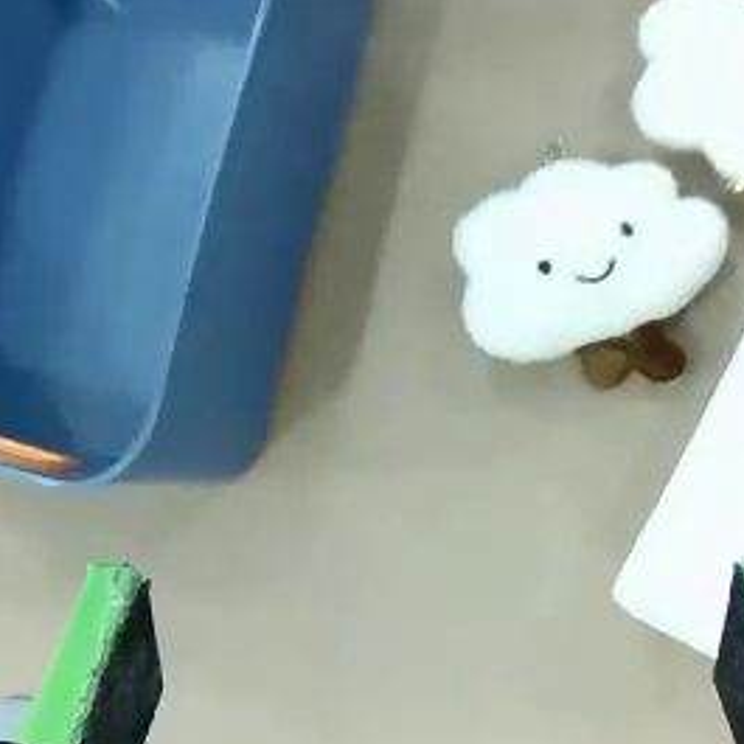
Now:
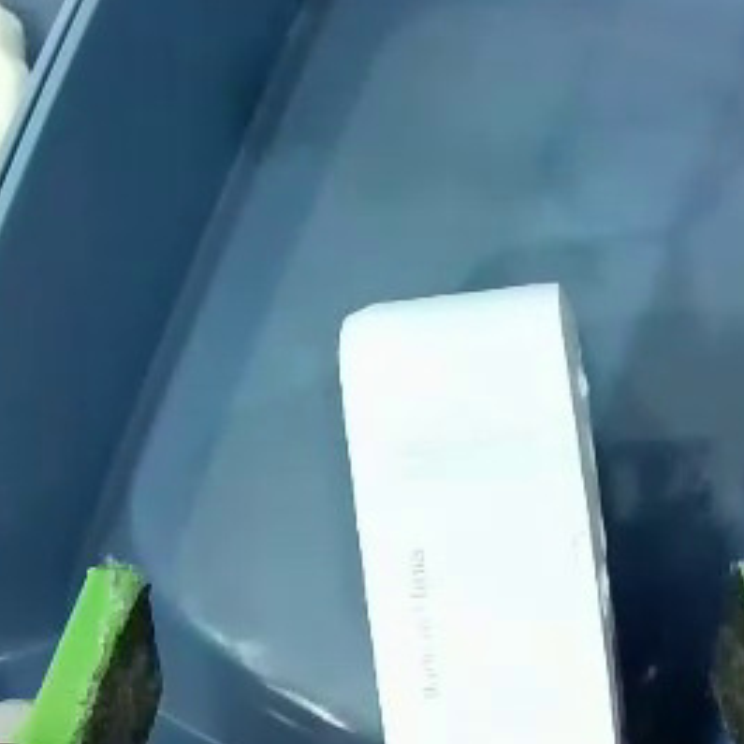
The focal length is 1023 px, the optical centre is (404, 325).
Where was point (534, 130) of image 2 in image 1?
[179, 60]
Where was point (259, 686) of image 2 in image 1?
[62, 399]
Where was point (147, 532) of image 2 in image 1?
[5, 329]
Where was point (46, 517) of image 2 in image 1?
out of view
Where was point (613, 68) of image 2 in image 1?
[216, 17]
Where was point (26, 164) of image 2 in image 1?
out of view
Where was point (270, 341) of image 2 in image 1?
[60, 207]
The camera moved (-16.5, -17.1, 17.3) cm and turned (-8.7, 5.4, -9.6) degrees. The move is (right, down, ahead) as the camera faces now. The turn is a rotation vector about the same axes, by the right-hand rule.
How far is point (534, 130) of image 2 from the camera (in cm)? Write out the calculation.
Match in image 1: (179, 60)
Lens distortion: too large to triangulate
Estimated depth ≈ 28.3 cm
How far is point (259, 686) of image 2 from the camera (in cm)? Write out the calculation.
Match in image 1: (62, 399)
Lens distortion: too large to triangulate
Estimated depth ≈ 28.2 cm
